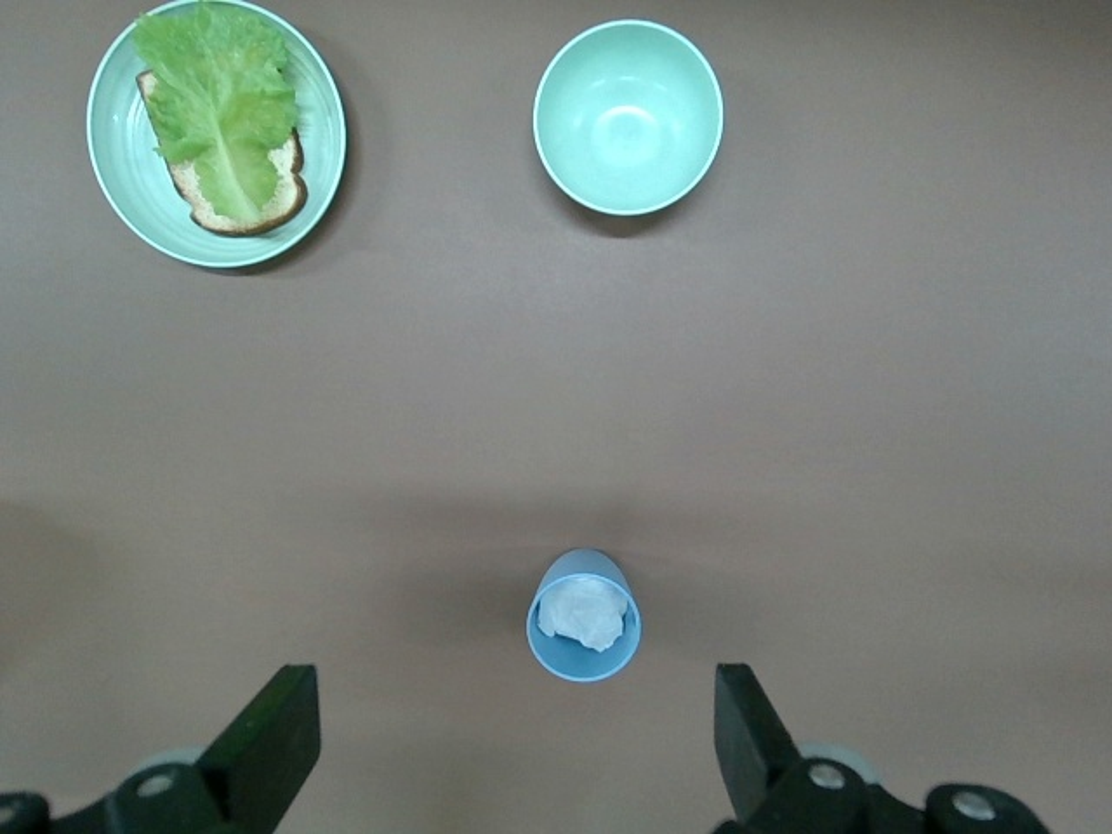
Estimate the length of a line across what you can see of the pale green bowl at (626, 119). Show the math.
True size ≈ 13.7 cm
Opposite edges: (534, 118), (723, 118)
Size in pixels = 723 − 534 = 189 px
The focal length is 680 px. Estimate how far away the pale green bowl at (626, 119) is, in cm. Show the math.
Distance from the camera = focal length × true size ÷ size in pixels = 680 × 13.7 ÷ 189 = 49.3 cm
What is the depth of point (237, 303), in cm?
55.1
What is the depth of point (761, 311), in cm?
54.2
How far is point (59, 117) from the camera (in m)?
0.54
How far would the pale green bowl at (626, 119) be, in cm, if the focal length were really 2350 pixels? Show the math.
Distance from the camera = focal length × true size ÷ size in pixels = 2350 × 13.7 ÷ 189 = 170.3 cm
